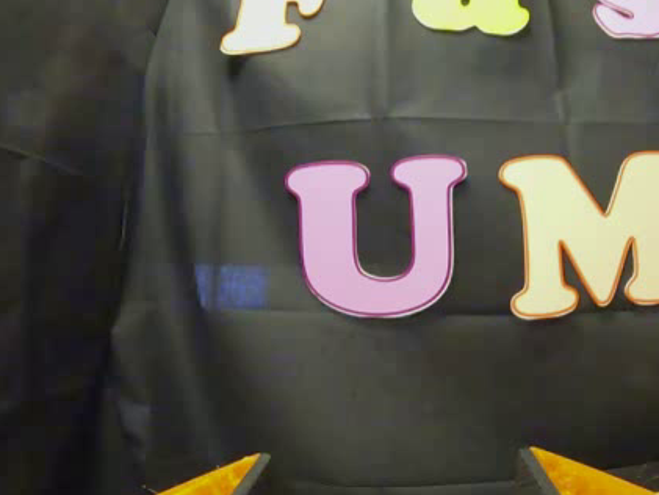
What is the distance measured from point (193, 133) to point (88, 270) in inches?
14.59

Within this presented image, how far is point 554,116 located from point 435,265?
359 millimetres

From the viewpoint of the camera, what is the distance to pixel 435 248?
2.554 feet

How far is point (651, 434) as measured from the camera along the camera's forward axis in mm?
645

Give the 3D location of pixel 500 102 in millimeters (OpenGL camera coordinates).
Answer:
(292, 285, -789)

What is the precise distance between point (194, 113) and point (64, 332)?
544 mm

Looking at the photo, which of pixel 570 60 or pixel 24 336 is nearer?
pixel 24 336

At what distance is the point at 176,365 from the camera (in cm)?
87.2

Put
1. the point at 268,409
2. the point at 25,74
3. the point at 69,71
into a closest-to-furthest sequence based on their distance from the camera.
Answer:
the point at 25,74 < the point at 69,71 < the point at 268,409

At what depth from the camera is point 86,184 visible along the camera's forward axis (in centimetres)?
78.3

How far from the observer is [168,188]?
941mm

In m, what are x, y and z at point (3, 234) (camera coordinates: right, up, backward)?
(-0.454, 0.012, -0.580)

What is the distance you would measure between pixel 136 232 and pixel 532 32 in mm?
870

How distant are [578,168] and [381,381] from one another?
514mm

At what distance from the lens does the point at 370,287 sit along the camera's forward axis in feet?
2.64

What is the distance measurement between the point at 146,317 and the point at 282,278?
27.9cm

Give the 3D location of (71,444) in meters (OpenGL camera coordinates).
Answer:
(-0.433, -0.366, -0.677)

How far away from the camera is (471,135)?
2.590 ft

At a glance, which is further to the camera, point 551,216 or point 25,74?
point 551,216

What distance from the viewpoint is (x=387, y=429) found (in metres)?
0.76

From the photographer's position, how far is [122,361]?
838 millimetres

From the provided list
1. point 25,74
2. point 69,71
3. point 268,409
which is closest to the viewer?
point 25,74

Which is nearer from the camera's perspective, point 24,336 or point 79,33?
point 24,336
